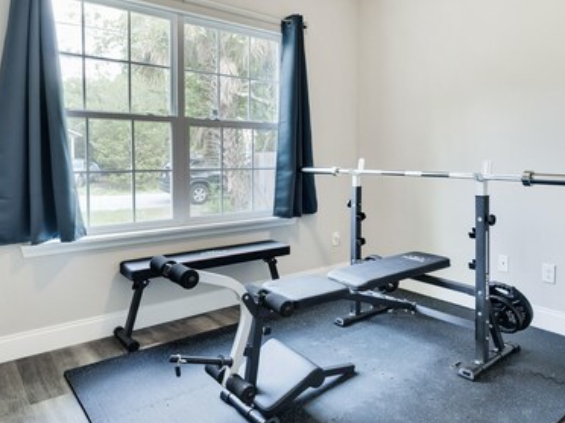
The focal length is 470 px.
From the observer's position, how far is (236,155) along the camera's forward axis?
3.40 meters

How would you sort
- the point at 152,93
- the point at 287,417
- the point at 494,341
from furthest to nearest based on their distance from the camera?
the point at 152,93 > the point at 494,341 > the point at 287,417

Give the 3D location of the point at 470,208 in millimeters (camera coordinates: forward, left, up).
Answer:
(3144, -1315, 23)

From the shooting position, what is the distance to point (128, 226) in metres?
2.96

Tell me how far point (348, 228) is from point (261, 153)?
105cm

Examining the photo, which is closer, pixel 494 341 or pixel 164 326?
pixel 494 341

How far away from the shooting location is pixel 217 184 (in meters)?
3.32

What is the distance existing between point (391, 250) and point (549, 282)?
4.23 feet

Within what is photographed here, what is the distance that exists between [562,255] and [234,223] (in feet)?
6.95

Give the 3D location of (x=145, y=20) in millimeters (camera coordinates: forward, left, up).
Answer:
(2927, 826, 1172)

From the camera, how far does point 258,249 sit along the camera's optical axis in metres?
3.17

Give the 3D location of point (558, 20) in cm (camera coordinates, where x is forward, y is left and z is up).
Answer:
(258, -162, 113)

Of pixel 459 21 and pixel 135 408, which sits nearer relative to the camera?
pixel 135 408

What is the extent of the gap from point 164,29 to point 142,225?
1238 millimetres

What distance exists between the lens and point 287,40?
342cm

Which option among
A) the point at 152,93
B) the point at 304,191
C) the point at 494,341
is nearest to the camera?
the point at 494,341

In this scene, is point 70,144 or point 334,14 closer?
point 70,144

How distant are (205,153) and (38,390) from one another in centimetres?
166

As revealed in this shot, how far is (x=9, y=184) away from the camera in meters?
2.46

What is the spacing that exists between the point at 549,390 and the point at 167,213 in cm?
237

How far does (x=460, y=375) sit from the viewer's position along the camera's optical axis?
2249mm

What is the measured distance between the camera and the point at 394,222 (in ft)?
12.3

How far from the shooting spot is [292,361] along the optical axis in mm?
2168
